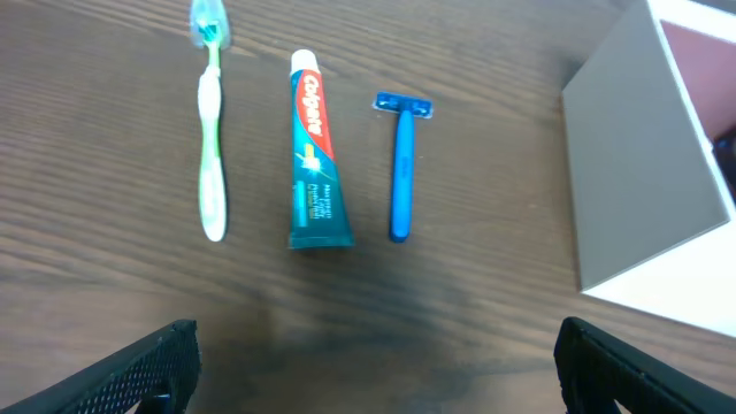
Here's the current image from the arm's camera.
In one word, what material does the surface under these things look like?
Wood
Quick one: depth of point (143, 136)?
222 millimetres
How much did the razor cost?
Can't tell from the photo
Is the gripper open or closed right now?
It's open
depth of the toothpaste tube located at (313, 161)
219 millimetres
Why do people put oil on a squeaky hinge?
Oil reduces the friction between the moving parts, so the hinge turns smoothly and quietly.
